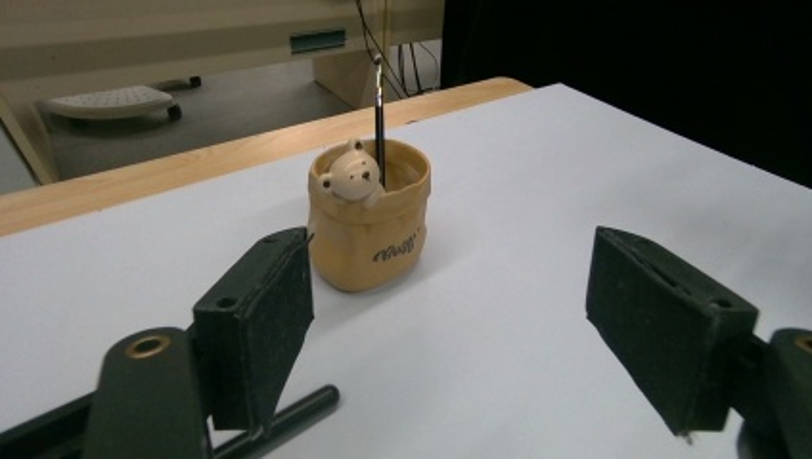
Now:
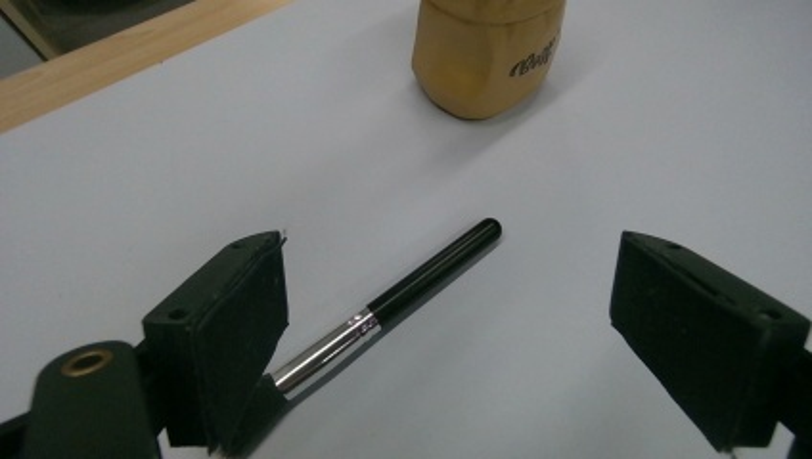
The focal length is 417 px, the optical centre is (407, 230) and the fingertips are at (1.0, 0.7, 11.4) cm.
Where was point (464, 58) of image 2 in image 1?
[334, 244]
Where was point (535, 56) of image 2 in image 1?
[395, 247]
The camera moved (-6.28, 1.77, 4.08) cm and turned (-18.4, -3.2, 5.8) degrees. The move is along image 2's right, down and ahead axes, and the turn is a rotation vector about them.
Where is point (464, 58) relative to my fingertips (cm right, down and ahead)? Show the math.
Same point in image 1: (334, 244)
Lens distortion: small
Without the rotation = (334, 244) rotated by (18.4, 3.2, -5.8) degrees = (350, 114)
Shift in x = 350 − 464 = -114 px
Pixels from centre = 350 − 407 = -57 px
Depth = (focal length × move right − pixels from centre × move ahead) / shift = (417 × (-6.28) − (-57) × 4.08) / (-114) = (-2618.76 − (-232.56)) / (-114) = -2386.2 / (-114) = 20.9 cm
Right of the camera = (x − centre x) × depth / focal length = (464 − 407) × 20.9 / 417 = 2.9 cm
Down from the camera = (y − centre y) × depth / focal length = (58 − 230) × 20.9 / 417 = -8.6 cm
Offset = (right, down, depth) − fingertips = (2.9, -8.6, 20.9) − (1.0, 0.7, 11.4) = (1.9, -9.3, 9.5) cm
If I closed now, would that point be between the fingertips? no
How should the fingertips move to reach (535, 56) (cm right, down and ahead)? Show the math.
Same point in image 1: (395, 247)
Lens distortion: small
Without the rotation = (395, 247) rotated by (18.4, 3.2, -5.8) degrees = (413, 110)
Shift in x = 413 − 535 = -122 px
Pixels from centre = 413 − 407 = 6 px
Depth = (focal length × move right − pixels from centre × move ahead) / shift = (417 × (-6.28) − 6 × 4.08) / (-122) = (-2618.76 − 24.48) / (-122) = -2643.24 / (-122) = 21.7 cm
Right of the camera = (x − centre x) × depth / focal length = (535 − 407) × 21.7 / 417 = 6.7 cm
Down from the camera = (y − centre y) × depth / focal length = (56 − 230) × 21.7 / 417 = -9.1 cm
Offset = (right, down, depth) − fingertips = (6.7, -9.1, 21.7) − (1.0, 0.7, 11.4) = (5.7, -9.8, 10.3) cm
If I closed now, would that point be between the fingertips? no
